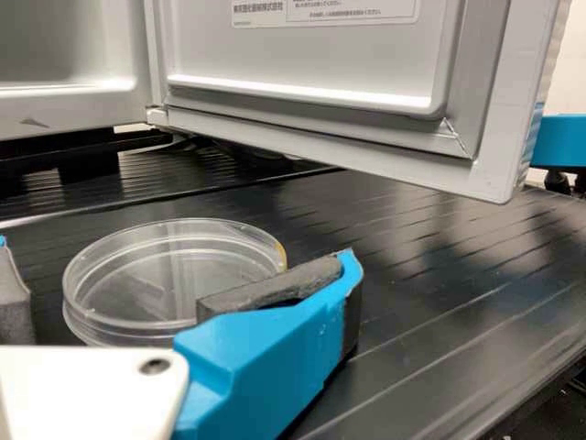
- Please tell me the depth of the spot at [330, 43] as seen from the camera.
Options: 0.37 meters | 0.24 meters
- 0.24 meters
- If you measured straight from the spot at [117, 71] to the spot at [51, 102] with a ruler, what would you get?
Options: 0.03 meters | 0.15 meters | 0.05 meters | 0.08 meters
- 0.08 meters
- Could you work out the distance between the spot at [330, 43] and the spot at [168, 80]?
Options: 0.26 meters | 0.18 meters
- 0.18 meters
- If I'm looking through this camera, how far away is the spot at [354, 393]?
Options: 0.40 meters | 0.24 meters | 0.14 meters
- 0.14 meters
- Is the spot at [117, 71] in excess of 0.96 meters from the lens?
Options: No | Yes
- No
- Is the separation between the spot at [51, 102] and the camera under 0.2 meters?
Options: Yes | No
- No
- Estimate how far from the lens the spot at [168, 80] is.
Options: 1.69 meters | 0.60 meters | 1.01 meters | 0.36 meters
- 0.36 meters
